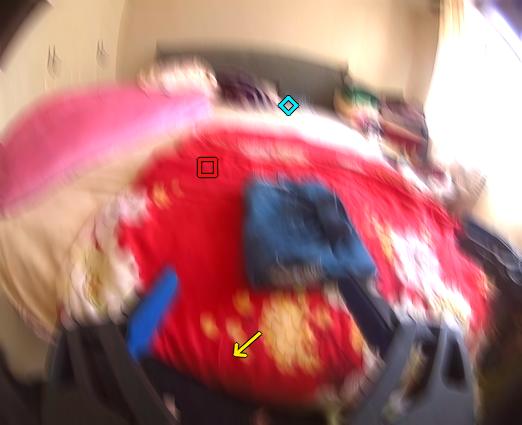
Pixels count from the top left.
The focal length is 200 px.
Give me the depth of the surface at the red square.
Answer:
15.8 inches
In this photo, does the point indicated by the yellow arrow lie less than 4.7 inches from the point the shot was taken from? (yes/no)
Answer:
no
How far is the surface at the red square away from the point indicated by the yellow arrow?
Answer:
13.7 inches
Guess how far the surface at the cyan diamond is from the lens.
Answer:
67.1 inches
